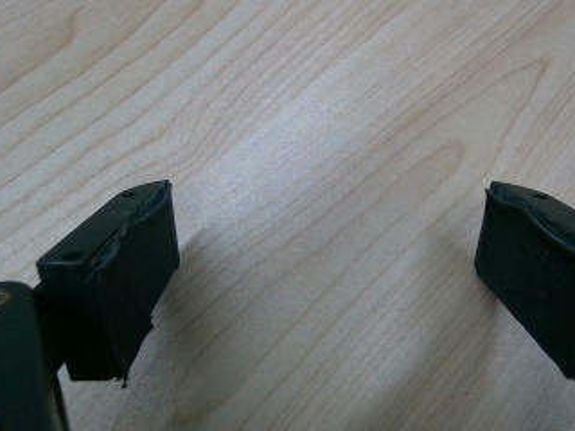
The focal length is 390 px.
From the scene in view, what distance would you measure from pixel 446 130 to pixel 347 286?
0.192 ft

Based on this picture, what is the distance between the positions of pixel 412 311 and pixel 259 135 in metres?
0.066

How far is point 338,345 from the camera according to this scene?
0.306 feet

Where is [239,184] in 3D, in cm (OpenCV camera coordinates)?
(-1.4, -0.9, 11.2)

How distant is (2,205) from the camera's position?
111 mm

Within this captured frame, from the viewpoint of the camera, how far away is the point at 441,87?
0.410ft

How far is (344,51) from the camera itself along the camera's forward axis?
0.433 feet

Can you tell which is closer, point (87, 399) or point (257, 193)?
point (87, 399)

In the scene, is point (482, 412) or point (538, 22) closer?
point (482, 412)

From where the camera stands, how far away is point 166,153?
4.60 inches

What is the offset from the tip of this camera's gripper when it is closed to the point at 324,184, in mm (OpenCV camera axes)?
(-3, -11, 0)

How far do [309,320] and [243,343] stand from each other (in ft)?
0.056

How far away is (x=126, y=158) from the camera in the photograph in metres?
0.116

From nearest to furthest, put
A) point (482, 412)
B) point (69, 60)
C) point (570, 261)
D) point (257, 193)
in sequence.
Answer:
point (570, 261), point (482, 412), point (257, 193), point (69, 60)

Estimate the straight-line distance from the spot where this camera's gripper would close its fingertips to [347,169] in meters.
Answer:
0.016

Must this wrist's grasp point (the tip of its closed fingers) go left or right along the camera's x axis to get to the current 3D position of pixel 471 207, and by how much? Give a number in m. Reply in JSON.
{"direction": "right", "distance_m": 0.038}

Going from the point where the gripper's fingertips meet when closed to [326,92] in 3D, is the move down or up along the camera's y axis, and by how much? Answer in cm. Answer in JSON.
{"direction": "up", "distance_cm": 4.2}

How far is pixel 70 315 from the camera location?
63 mm

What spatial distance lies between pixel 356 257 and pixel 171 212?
0.157 ft

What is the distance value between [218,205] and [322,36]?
7.2 cm

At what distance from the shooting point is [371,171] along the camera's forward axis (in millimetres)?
113

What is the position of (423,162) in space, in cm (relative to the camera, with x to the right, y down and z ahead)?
(4.0, -1.6, 11.4)

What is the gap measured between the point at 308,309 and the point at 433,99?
3.07 inches

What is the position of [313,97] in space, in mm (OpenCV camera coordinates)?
(8, -38, 124)

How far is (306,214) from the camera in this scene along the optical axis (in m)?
0.108

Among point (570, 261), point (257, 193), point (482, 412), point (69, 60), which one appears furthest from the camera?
point (69, 60)

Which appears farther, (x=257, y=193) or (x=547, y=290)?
(x=257, y=193)
